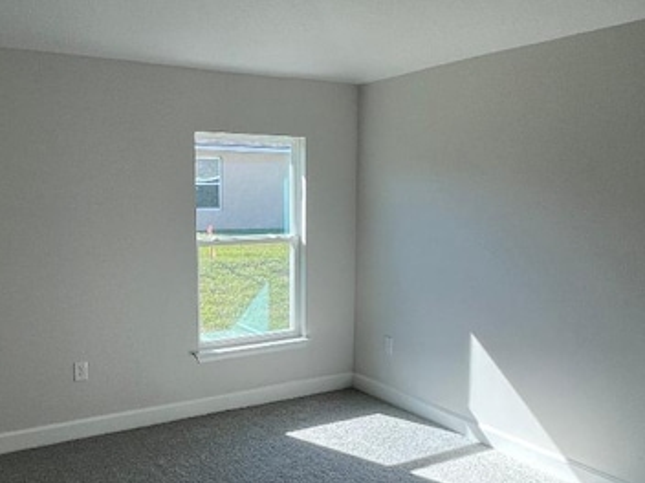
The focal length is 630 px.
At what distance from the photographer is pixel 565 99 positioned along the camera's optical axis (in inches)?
126

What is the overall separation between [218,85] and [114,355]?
5.99ft

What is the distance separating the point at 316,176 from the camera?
14.6 ft

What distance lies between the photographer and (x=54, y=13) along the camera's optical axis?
2722 millimetres

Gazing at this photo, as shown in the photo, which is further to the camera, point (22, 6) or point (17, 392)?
point (17, 392)

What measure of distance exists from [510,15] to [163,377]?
284 cm

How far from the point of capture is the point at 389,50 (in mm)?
3486

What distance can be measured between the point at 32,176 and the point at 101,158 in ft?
1.32

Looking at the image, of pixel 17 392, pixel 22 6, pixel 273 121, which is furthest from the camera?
pixel 273 121

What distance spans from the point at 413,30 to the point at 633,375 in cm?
193

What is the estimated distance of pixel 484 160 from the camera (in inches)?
143

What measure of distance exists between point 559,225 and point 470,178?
656 millimetres

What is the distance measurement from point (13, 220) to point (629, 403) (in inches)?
130

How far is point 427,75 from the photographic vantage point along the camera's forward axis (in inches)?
157

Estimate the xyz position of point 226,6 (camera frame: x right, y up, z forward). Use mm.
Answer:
(-408, 981, 2668)

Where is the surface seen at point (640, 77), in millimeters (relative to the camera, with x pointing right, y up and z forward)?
(1401, 718, 2889)

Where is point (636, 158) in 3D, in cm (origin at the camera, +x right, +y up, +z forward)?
(141, 37, 291)

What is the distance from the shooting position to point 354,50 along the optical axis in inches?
137

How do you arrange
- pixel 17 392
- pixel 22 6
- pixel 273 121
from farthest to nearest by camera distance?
pixel 273 121
pixel 17 392
pixel 22 6

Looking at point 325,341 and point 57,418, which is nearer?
point 57,418

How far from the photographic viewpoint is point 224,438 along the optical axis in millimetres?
3701

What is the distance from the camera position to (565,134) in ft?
10.5
